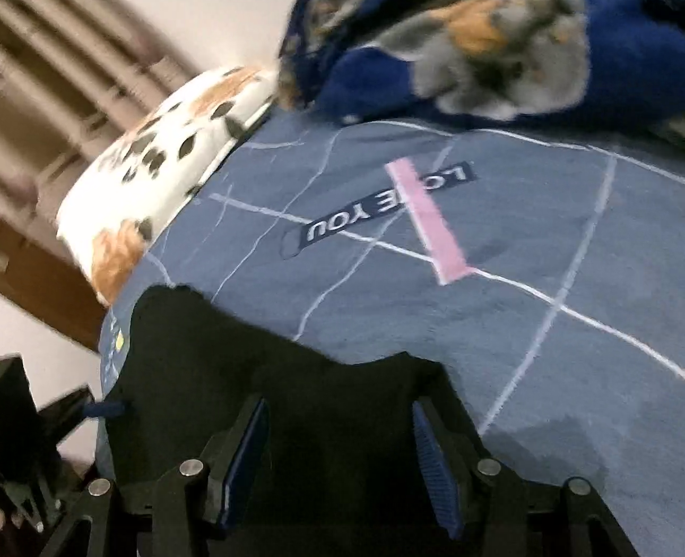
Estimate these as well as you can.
| the spot at pixel (598, 350) or the spot at pixel (498, 165) farther away | the spot at pixel (498, 165) |
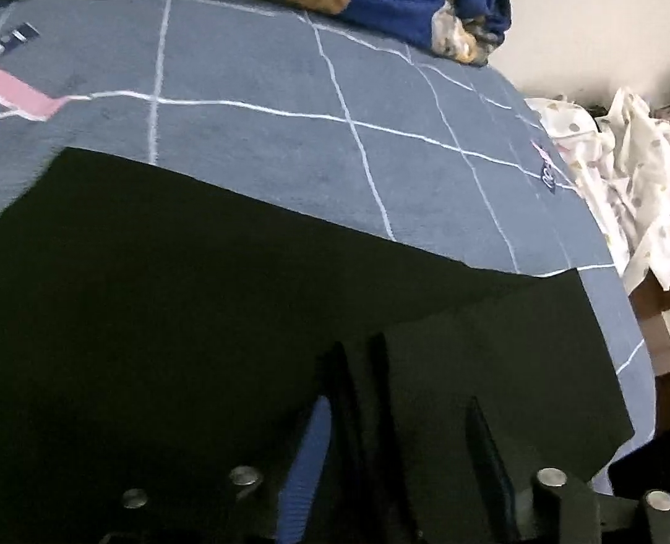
| the spot at pixel (649, 514) or the spot at pixel (351, 279) farther away | the spot at pixel (351, 279) |
